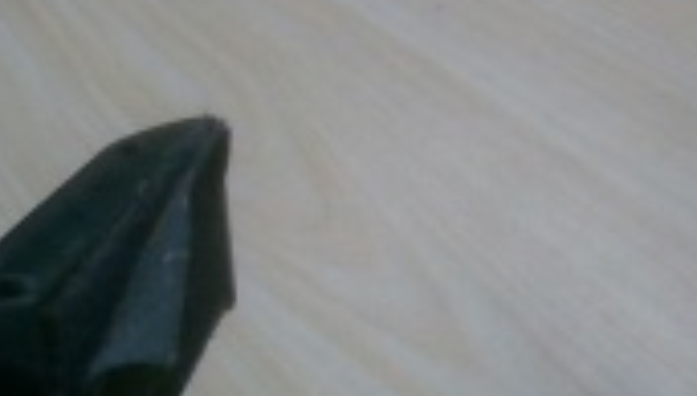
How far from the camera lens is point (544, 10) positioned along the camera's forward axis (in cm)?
21.4

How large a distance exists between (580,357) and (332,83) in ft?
0.314

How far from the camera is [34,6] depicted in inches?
11.09

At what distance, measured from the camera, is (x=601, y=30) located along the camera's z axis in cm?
20.4

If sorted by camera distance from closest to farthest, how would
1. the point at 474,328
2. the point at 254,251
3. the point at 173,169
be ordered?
the point at 173,169, the point at 474,328, the point at 254,251

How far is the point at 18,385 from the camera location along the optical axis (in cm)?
7.0

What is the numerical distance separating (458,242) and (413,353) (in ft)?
0.081

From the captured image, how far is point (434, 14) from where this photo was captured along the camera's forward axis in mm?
225

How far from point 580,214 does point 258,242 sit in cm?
7.0

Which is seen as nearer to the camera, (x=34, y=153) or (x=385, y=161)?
(x=385, y=161)

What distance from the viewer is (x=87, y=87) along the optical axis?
0.250 metres

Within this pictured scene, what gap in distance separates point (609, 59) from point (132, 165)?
138mm

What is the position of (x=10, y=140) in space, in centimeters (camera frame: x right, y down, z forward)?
(-8.7, -1.6, 24.7)

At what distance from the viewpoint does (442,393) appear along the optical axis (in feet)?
0.541

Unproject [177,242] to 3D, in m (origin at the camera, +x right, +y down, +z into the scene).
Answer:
(-0.016, 0.004, 0.089)

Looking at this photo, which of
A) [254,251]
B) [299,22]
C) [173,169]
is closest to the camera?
[173,169]

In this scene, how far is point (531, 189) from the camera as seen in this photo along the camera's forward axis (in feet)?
0.603

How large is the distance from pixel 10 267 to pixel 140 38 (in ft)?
0.633

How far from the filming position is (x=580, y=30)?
20.6 centimetres

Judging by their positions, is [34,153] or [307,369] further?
[34,153]

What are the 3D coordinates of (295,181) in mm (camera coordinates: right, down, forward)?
(-11, -4, 206)

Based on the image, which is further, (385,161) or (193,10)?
(193,10)

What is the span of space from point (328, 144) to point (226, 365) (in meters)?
0.055
